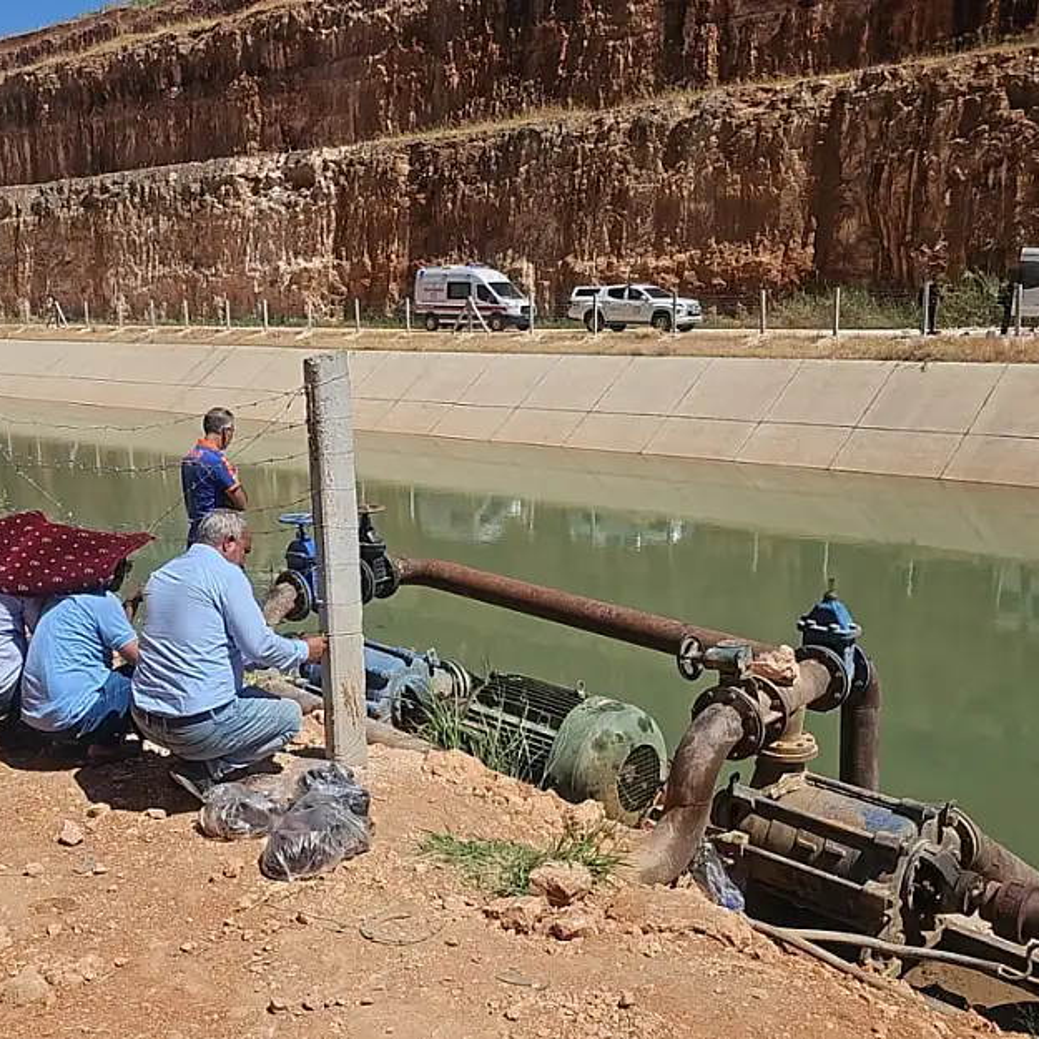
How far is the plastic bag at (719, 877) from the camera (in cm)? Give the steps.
Opposite edges: (699, 845), (743, 912)
Real size ≈ 34.6 cm
Size in pixels = √((743 - 699)² + (912 - 845)²) = 80 px
Focal length ≈ 1230 px
Depth = focal length · real size / size in pixels = 1230 · 34.6 / 80 = 532.0 cm
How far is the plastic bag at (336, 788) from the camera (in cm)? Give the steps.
Opposite edges: (297, 778), (371, 801)
Real size ≈ 32.3 cm
Size in pixels = √((371 - 297)² + (801 - 778)²) = 77 px
Depth = focal length · real size / size in pixels = 1230 · 32.3 / 77 = 516.0 cm
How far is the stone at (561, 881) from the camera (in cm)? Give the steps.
Opposite edges: (528, 881), (594, 881)
Real size ≈ 24.2 cm
Size in pixels = 594 - 528 = 66 px
Depth = focal length · real size / size in pixels = 1230 · 24.2 / 66 = 451.0 cm
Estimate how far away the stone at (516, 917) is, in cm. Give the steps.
Opposite edges: (483, 912), (550, 907)
Real size ≈ 24.0 cm
Size in pixels = √((550 - 483)² + (912 - 907)²) = 67 px
Depth = focal length · real size / size in pixels = 1230 · 24.0 / 67 = 440.6 cm
